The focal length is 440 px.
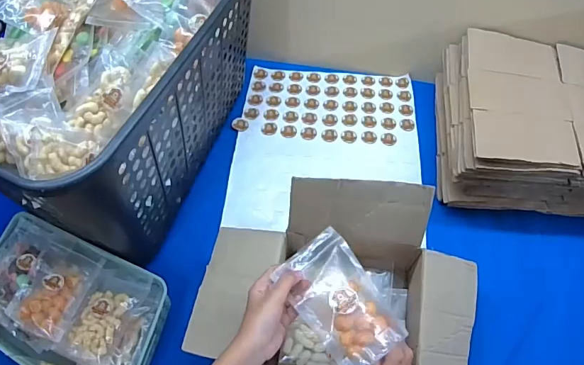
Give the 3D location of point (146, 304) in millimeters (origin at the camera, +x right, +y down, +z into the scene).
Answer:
(-213, 184, 599)

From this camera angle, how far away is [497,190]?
27.11 inches

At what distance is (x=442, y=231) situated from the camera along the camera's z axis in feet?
2.396

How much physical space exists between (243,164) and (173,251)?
0.681 ft

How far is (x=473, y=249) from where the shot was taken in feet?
2.314

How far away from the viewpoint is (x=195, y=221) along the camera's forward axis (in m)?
0.749

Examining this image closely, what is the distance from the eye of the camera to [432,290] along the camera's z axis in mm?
567

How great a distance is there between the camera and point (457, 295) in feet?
1.909

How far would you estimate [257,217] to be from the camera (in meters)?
0.753

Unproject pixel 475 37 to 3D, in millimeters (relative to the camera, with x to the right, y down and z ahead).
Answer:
(355, -273, 754)

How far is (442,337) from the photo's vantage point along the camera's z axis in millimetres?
546

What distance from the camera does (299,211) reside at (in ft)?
1.980

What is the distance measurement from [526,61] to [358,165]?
38.9 centimetres

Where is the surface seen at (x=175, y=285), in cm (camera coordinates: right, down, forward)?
(-19.8, 17.8, 70.9)
